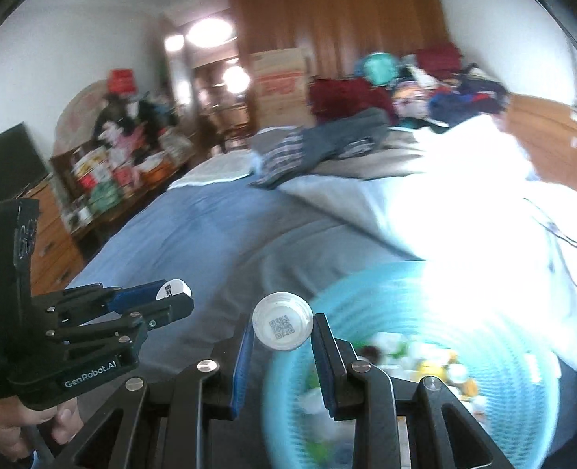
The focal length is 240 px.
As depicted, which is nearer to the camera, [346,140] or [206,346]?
[206,346]

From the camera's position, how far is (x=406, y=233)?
525mm

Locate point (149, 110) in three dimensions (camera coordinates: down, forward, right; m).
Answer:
(-1.083, 1.615, -1.148)

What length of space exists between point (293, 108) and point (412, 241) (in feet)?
4.69

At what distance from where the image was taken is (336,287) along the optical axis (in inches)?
11.60

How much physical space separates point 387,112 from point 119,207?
6.229ft

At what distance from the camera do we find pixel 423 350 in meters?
0.28

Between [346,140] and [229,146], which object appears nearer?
[346,140]

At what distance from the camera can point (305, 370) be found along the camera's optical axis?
0.23 m

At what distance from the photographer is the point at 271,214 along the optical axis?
721 millimetres

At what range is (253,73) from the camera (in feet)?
5.03

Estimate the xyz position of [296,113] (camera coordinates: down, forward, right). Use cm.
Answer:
(-86.3, 158.0, 6.3)

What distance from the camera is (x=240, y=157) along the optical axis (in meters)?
1.26

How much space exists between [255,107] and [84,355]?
6.220 feet

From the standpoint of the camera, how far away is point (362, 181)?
2.422ft

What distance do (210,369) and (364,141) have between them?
999 mm

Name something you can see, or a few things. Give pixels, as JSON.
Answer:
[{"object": "light-blue basket", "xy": [520, 379]}]

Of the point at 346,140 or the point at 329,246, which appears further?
the point at 346,140
